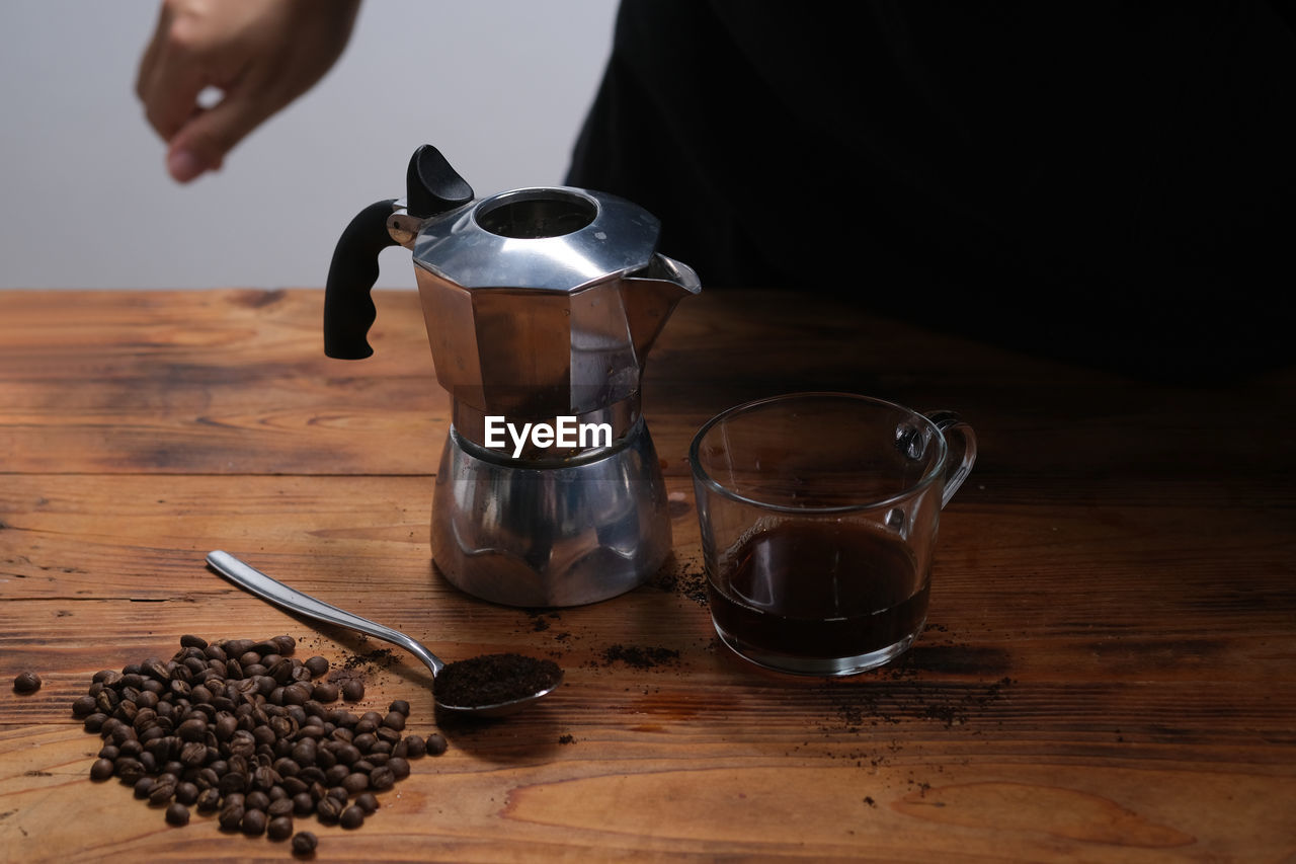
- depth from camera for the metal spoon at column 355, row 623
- ~691 mm.
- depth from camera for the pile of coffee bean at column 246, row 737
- ~637 mm.
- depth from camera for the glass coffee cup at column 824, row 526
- ~661 mm.
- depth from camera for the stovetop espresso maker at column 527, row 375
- ~667 mm.
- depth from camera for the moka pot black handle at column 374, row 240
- ~694 mm.
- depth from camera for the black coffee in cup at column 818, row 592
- ~657 mm.
